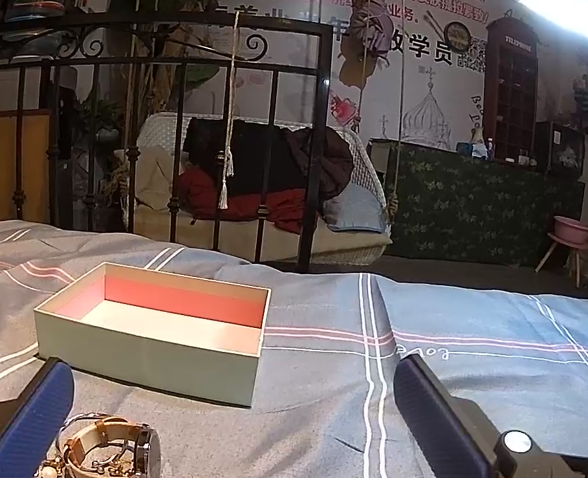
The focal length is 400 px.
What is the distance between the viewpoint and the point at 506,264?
266.0 centimetres

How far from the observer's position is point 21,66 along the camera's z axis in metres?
0.799

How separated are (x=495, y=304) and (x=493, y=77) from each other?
9.483 feet

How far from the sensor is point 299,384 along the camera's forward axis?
339 mm

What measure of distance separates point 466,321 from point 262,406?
320mm

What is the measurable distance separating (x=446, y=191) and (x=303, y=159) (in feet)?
4.062

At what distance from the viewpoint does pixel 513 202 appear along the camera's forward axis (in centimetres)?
258.4

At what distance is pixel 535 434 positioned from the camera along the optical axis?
0.879ft

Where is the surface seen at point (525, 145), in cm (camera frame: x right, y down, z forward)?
(194.6, -75.8, 284.0)

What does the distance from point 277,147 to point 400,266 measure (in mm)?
1089

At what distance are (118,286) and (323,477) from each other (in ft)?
1.063

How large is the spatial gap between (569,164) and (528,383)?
3266 millimetres

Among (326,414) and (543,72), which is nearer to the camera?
(326,414)

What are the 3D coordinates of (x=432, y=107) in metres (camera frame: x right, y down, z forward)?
(1.077, -0.986, 2.791)

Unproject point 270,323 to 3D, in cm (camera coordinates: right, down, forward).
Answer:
(-2.6, 9.7, 45.2)

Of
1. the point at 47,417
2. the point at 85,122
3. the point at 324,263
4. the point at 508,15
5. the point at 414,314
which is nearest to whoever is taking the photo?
the point at 47,417

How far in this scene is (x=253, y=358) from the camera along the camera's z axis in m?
0.290

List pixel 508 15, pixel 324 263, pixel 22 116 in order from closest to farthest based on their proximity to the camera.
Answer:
pixel 22 116 → pixel 324 263 → pixel 508 15

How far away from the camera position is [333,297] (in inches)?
21.11

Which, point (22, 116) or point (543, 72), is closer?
point (22, 116)

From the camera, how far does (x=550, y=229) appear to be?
2.651 m

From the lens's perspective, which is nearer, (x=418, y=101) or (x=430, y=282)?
(x=430, y=282)

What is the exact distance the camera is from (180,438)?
0.244 m
